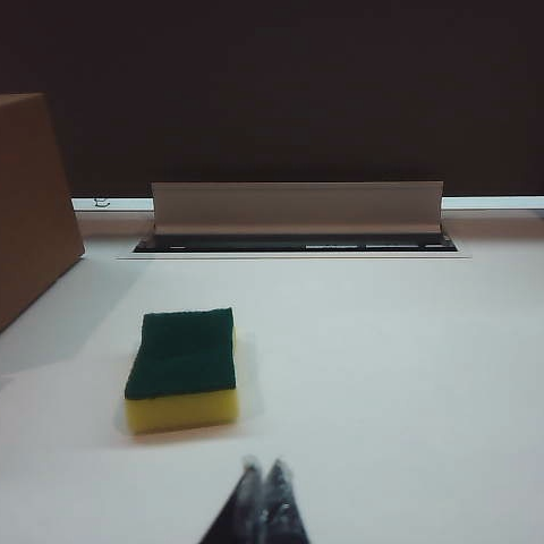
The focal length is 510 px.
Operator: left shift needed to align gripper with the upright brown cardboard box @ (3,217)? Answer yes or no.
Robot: Yes
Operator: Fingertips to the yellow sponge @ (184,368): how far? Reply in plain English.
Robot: Distance from the claw tips to the yellow sponge @ (184,368) is estimated at 0.265 metres.
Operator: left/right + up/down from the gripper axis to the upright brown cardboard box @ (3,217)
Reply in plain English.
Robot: To center the upright brown cardboard box @ (3,217) on the tool axis, the gripper moves 0.263 metres to the left and 0.110 metres down.
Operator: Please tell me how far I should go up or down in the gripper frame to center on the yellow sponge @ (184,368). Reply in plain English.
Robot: For the arm to point straight at the yellow sponge @ (184,368), its up/down shift in the gripper frame is 0.156 metres down.
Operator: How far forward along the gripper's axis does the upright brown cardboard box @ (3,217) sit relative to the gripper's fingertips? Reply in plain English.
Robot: In the pointing direction, the distance still to close between the jaws and the upright brown cardboard box @ (3,217) is 0.331 metres.
